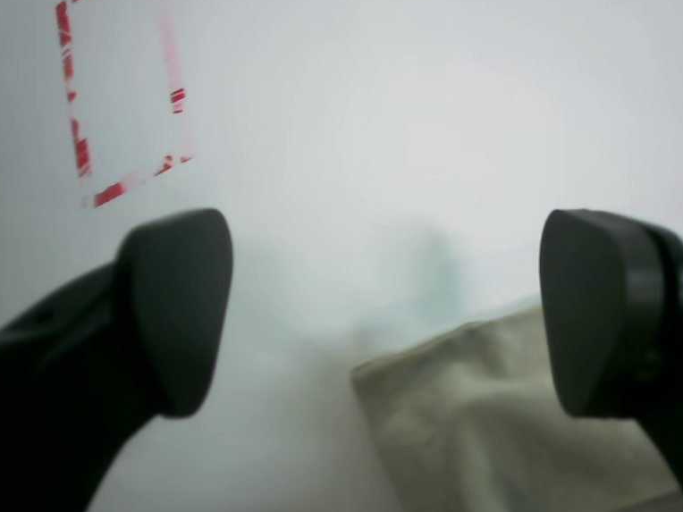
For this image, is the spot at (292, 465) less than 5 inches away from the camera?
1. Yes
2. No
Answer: 2. No
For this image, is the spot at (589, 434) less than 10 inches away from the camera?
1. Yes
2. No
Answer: 1. Yes
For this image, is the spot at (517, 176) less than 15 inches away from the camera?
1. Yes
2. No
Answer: 1. Yes
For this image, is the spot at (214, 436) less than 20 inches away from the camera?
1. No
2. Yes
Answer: 2. Yes
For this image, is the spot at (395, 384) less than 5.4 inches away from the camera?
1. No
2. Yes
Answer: 1. No
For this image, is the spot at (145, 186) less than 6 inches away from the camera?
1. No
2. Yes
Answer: 1. No
